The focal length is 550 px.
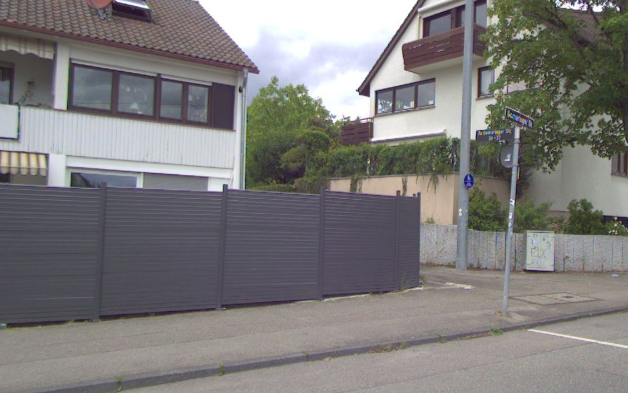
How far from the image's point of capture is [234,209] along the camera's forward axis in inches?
355

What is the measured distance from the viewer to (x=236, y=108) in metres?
16.5

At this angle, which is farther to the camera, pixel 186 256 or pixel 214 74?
pixel 214 74

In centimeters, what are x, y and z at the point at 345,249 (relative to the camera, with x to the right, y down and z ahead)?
(60, 93, 1007)

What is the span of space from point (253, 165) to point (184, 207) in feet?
59.1

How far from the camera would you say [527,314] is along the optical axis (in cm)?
843

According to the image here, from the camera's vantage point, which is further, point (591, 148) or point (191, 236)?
point (591, 148)

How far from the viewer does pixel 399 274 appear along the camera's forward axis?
35.8 ft

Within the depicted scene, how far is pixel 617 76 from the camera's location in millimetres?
13918

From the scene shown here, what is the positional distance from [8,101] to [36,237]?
7.57 m

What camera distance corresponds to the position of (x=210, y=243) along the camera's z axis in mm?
8826

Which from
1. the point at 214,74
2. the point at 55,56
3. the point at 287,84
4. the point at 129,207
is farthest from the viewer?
the point at 287,84

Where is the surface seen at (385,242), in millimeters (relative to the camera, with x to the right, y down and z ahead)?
(1406, 862, 10641)

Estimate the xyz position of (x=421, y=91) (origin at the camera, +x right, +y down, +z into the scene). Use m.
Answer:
(5.65, -5.27, 28.44)

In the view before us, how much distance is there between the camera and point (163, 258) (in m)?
8.49

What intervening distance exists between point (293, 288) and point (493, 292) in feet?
12.6

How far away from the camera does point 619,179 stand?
72.8 ft

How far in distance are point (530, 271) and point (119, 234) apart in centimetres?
1009

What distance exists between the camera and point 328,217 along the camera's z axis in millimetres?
9885

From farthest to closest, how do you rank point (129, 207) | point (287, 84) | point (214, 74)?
1. point (287, 84)
2. point (214, 74)
3. point (129, 207)

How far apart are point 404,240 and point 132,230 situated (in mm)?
5313

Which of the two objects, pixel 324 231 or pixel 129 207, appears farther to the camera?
pixel 324 231

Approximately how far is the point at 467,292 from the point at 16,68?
1312 centimetres
